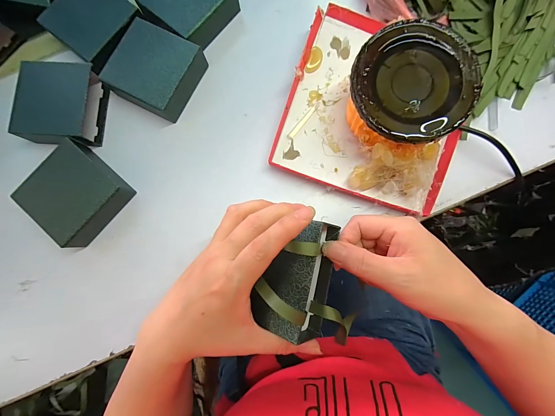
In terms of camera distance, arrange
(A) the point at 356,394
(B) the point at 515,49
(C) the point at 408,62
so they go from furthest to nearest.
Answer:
(B) the point at 515,49 > (C) the point at 408,62 > (A) the point at 356,394

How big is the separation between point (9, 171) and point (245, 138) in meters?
0.353

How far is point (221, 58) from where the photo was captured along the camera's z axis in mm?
346

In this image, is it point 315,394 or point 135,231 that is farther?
point 135,231

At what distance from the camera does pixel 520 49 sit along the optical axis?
309 millimetres

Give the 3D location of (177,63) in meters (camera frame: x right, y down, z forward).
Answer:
(-0.117, -0.169, 0.306)

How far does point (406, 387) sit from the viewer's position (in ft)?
0.770

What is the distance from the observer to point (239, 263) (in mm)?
189

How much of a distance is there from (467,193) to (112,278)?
0.725 meters

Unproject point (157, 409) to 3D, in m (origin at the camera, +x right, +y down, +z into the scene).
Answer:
(-0.110, 0.185, 0.240)

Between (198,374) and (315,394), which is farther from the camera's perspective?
(198,374)

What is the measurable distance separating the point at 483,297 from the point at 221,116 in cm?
32.8

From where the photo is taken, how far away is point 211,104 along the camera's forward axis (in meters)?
0.342

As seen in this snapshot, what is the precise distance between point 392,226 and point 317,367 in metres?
0.183

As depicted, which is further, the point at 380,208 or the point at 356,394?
the point at 380,208

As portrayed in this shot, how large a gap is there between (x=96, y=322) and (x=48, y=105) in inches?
19.56

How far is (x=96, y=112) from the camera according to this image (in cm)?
34.1

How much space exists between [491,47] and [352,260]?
0.312m

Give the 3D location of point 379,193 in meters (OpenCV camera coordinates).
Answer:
(0.122, -0.017, 0.315)

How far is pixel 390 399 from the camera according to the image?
22.0 centimetres

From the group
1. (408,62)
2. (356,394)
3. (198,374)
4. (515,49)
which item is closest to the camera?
(356,394)

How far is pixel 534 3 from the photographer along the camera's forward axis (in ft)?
1.009

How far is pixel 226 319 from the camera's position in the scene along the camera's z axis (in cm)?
19.8
